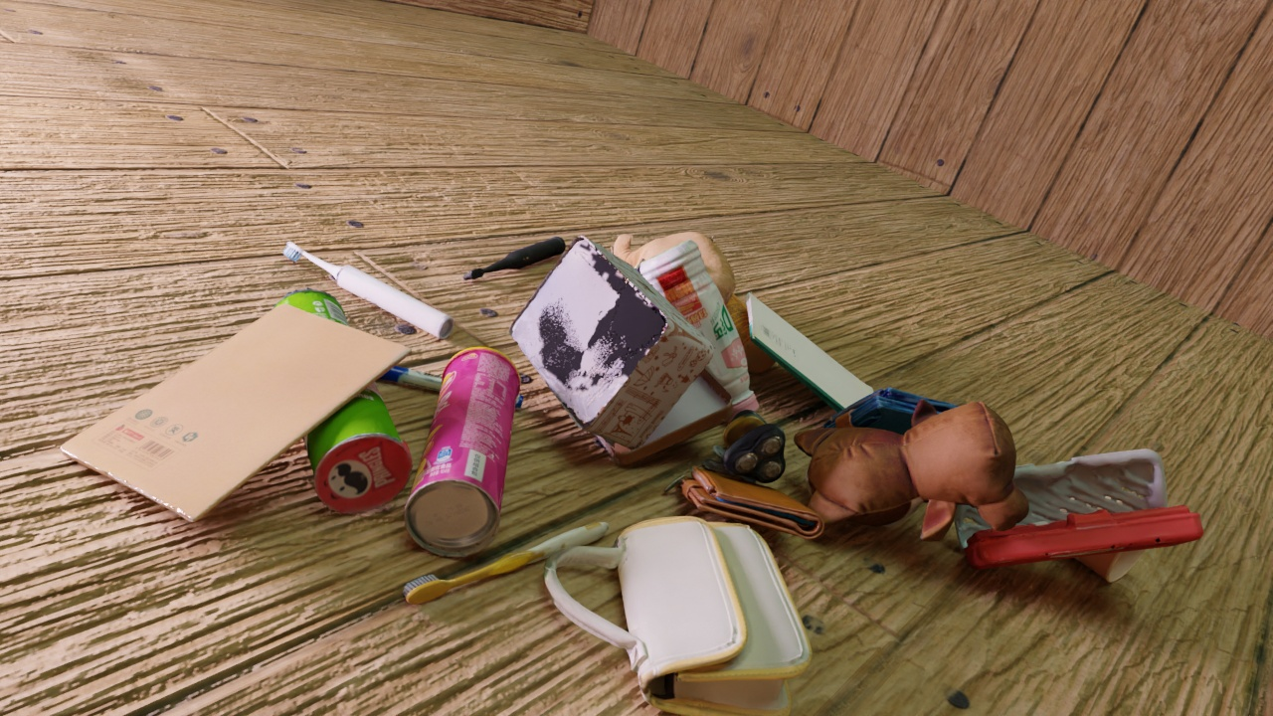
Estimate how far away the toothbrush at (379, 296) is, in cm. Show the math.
Edge pixels: (285, 245), (451, 331)
Actual span across the line of sight ≈ 20.2 cm
Apparent span = √((451 − 285)² + (331 − 245)²) = 187 px
Focal length ≈ 910 px
Distance from the camera = focal length × actual span / apparent span = 910 × 20.2 / 187 = 98.3 cm
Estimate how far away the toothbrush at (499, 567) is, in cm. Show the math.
Edge pixels: (403, 594), (608, 530)
Actual span across the line of sight ≈ 16.0 cm
Apparent span = √((608 − 403)² + (594 − 530)²) = 215 px
Distance from the camera = focal length × actual span / apparent span = 910 × 16.0 / 215 = 67.7 cm
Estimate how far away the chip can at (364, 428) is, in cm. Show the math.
Edge pixels: (322, 291), (368, 511)
Actual span across the line of sight ≈ 18.5 cm
Apparent span = √((368 − 322)² + (511 − 291)²) = 225 px
Distance from the camera = focal length × actual span / apparent span = 910 × 18.5 / 225 = 74.8 cm
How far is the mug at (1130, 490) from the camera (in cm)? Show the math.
Edge pixels: (1111, 452), (1111, 583)
Actual span across the line of sight ≈ 13.8 cm
Apparent span = 583 − 452 = 131 px
Distance from the camera = focal length × actual span / apparent span = 910 × 13.8 / 131 = 95.9 cm
